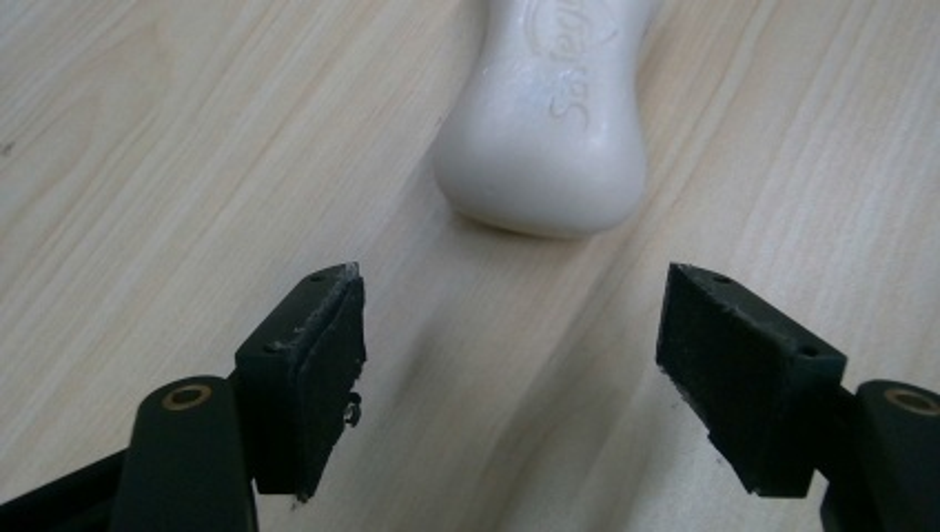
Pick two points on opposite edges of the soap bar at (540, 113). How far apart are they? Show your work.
True size ~ 4.4 cm
Edge pixels: (456, 107), (639, 121)
Apparent size = sqrt((639 - 456)**2 + (121 - 107)**2) = 184 px
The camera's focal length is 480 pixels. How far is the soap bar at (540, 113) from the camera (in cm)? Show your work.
Distance from the camera = focal length * true size / apparent size = 480 * 4.4 / 184 = 11.5 cm
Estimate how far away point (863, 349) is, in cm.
12.3
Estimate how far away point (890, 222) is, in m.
0.13
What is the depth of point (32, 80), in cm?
15.8
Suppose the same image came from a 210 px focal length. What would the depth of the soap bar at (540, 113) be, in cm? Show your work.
Distance from the camera = focal length * true size / apparent size = 210 * 4.4 / 184 = 5.0 cm
